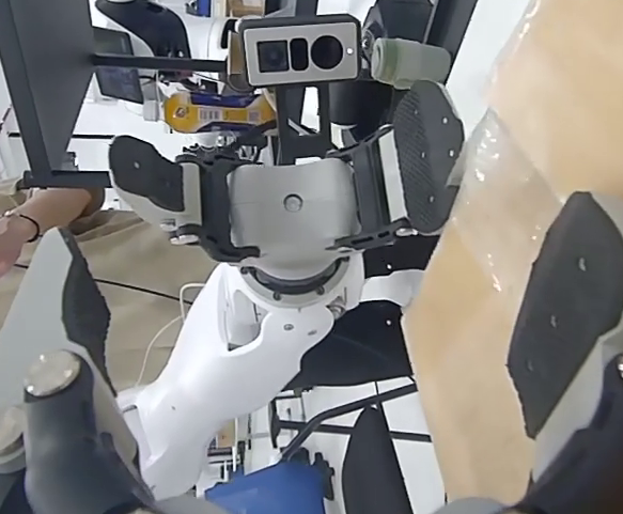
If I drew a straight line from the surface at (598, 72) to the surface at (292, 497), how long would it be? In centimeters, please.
144
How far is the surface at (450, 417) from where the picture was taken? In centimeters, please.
19
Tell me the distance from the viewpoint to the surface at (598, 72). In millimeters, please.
103
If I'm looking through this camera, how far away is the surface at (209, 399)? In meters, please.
0.44
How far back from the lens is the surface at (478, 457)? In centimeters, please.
17
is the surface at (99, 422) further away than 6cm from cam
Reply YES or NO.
YES
